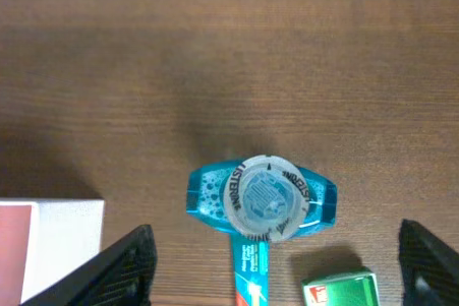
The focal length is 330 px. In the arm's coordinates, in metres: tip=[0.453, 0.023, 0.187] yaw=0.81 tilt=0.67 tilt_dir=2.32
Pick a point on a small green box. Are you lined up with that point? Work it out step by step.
Small green box: at (342, 290)
Going straight down, the gripper lands at: (261, 235)
Gap right in the image ≈ 0.067 m
Gap up in the image ≈ -0.053 m
Image right, in the arm's axes = (cos(yaw), sin(yaw)) = (cos(0.81), sin(0.81)) = (0.689, 0.724)
Image up, in the arm's axes = (-sin(yaw), cos(yaw)) = (-0.724, 0.689)
Move = gap right × image right + gap up × image up = 0.067 × (0.689, 0.724) + (-0.053) × (-0.724, 0.689) = (0.085, 0.012) m
Goal = tip + move = (0.453, 0.023) + (0.085, 0.012) = (0.538, 0.035) m
Distance to move = √(0.085² + 0.012²) = 0.086 m
Lined up (within 0.02 m)? 0.086 ≥ 0.02, so no
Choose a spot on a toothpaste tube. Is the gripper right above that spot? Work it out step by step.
Toothpaste tube: at (246, 270)
Going straight down, the gripper lands at: (261, 235)
Gap right in the image ≈ -0.006 m
Gap up in the image ≈ -0.042 m
Image right, in the arm's axes = (cos(yaw), sin(yaw)) = (cos(0.81), sin(0.81)) = (0.689, 0.724)
Image up, in the arm's axes = (-sin(yaw), cos(yaw)) = (-0.724, 0.689)
Move = gap right × image right + gap up × image up = -0.006 × (0.689, 0.724) + (-0.042) × (-0.724, 0.689) = (0.026, -0.033) m
Goal = tip + move = (0.453, 0.023) + (0.026, -0.033) = (0.479, -0.010) m
Distance to move = √(0.026² + (-0.033)²) = 0.042 m
Lined up (within 0.02 m)? 0.042 ≥ 0.02, so no
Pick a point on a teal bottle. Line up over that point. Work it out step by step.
Teal bottle: at (260, 198)
Going straight down, the gripper lands at: (261, 235)
Gap right in the image ≈ -0.001 m
Gap up in the image ≈ 0.013 m
Image right, in the arm's axes = (cos(yaw), sin(yaw)) = (cos(0.81), sin(0.81)) = (0.689, 0.724)
Image up, in the arm's axes = (-sin(yaw), cos(yaw)) = (-0.724, 0.689)
Move = gap right × image right + gap up × image up = -0.001 × (0.689, 0.724) + 0.013 × (-0.724, 0.689) = (-0.010, 0.008) m
Goal = tip + move = (0.453, 0.023) + (-0.010, 0.008) = (0.443, 0.031) m
Distance to move = √((-0.010)² + 0.008²) = 0.013 m
Lined up to begin with (within 0.02 m)? 0.013 < 0.02, so yes
